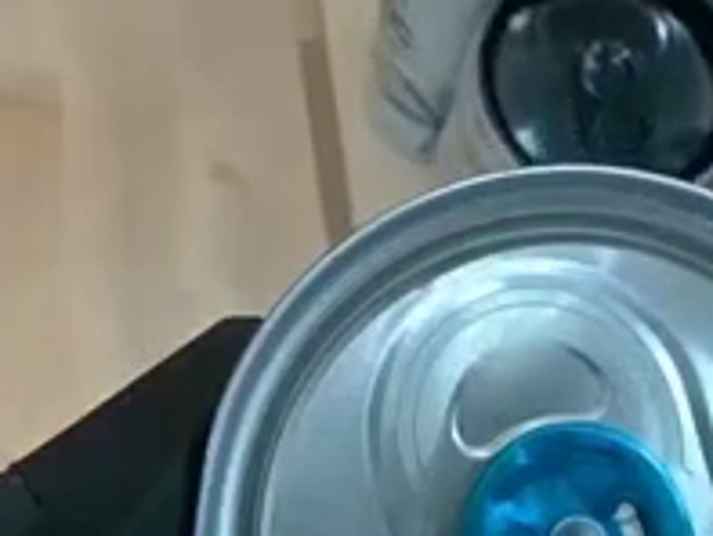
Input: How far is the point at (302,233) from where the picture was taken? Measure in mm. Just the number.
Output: 425
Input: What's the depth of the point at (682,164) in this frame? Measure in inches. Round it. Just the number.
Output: 9
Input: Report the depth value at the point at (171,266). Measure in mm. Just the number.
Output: 421
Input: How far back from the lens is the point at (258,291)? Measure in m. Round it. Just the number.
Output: 0.42
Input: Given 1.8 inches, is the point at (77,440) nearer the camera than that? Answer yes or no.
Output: No.
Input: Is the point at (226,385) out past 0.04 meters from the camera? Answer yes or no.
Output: Yes.
